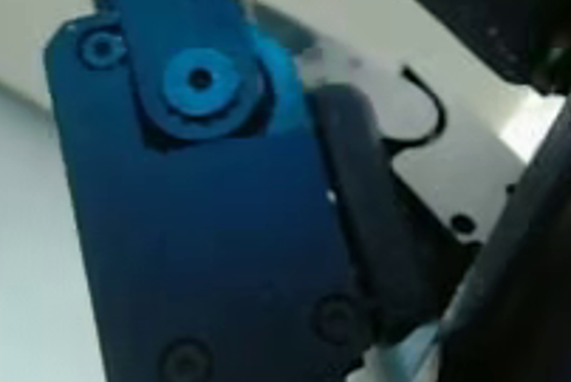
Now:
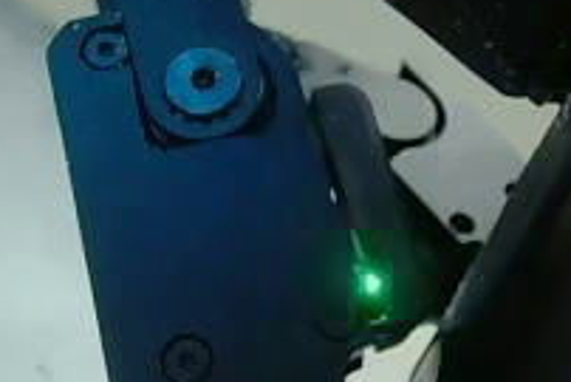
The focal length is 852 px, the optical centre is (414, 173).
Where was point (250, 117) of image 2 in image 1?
on the gripper
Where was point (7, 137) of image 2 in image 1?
out of view
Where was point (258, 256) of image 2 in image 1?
on the gripper
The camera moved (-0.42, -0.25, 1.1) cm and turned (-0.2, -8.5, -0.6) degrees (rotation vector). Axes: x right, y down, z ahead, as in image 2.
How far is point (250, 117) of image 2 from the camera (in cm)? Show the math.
Match in image 1: it moves with the camera, so can't triangulate
Depth: about 7.6 cm
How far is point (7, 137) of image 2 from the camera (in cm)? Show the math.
Match in image 1: out of view, so can't triangulate
Depth: about 22.9 cm
